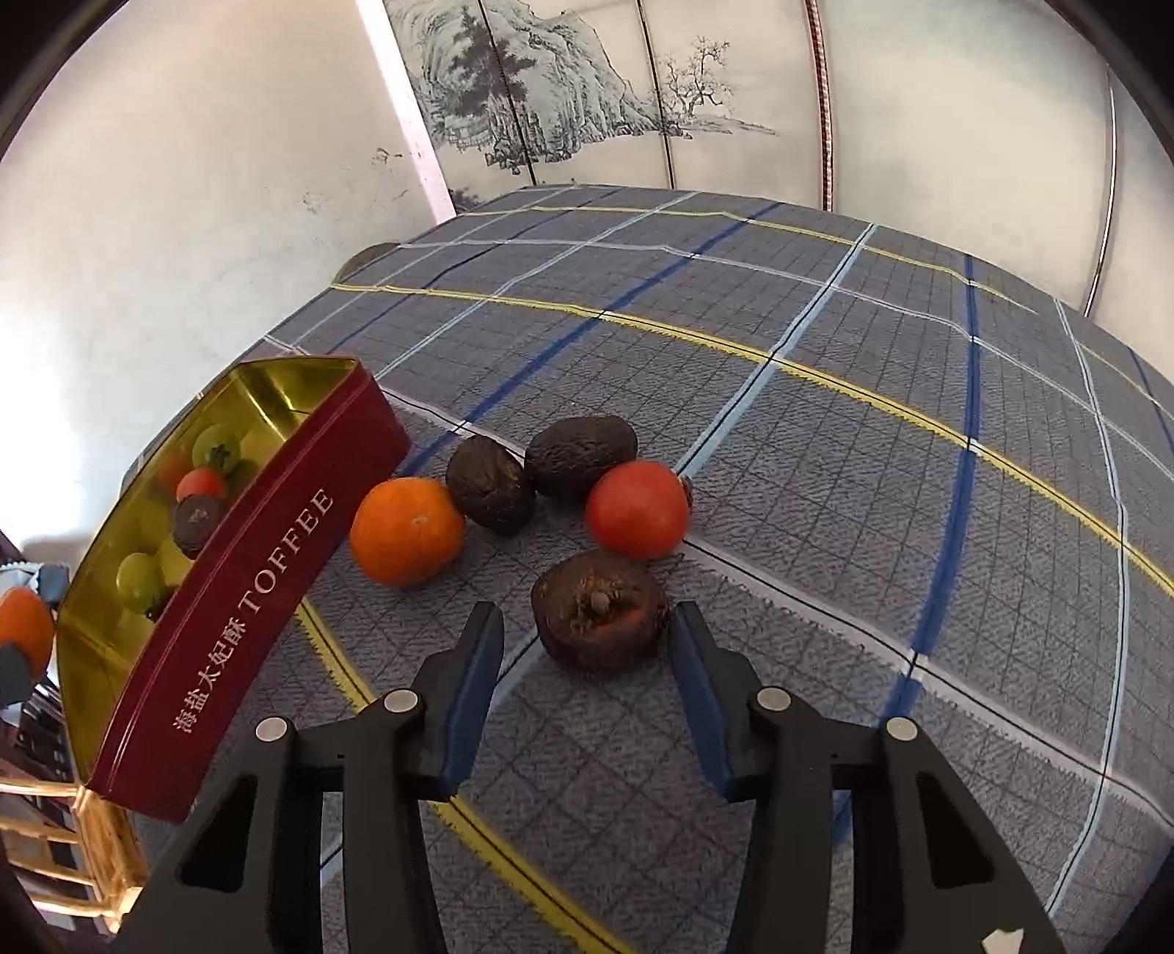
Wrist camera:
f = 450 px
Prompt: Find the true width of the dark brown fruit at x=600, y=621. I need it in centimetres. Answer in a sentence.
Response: The dark brown fruit at x=600, y=621 measures 3.5cm across.

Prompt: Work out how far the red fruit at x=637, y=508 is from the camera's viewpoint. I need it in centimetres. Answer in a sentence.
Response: In this image, the depth of the red fruit at x=637, y=508 is roughly 12.7cm.

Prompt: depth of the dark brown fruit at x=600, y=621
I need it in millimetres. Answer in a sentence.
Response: From the viewpoint of this photo, the dark brown fruit at x=600, y=621 is 113mm away.

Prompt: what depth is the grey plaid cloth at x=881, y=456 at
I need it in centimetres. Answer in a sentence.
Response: The camera is separated from the grey plaid cloth at x=881, y=456 by 14.8cm.

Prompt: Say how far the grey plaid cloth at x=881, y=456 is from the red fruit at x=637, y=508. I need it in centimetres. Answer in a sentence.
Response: From the grey plaid cloth at x=881, y=456 to the red fruit at x=637, y=508 it is 10.5cm.

